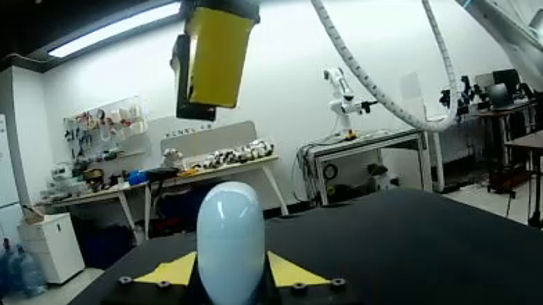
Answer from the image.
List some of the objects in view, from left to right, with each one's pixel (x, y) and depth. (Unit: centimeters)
- white drawer cabinet: [53, 241]; 215.8 cm
- white workbench: [118, 193]; 262.8 cm
- white workbench: [262, 164]; 259.3 cm
- white workbench: [319, 155]; 219.0 cm

